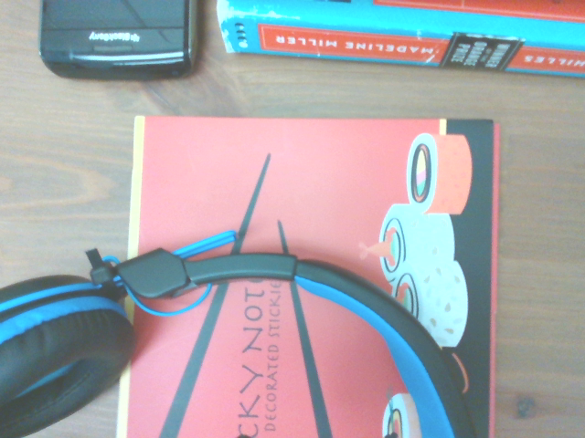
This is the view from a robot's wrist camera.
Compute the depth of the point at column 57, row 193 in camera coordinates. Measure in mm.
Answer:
roughly 212 mm
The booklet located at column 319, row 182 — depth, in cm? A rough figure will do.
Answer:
roughly 20 cm
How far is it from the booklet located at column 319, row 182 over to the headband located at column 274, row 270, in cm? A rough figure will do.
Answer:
roughly 4 cm
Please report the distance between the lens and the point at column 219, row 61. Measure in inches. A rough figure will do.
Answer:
roughly 8 in
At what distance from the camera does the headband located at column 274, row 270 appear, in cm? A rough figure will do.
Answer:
roughly 17 cm
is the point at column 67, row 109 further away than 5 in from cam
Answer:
yep
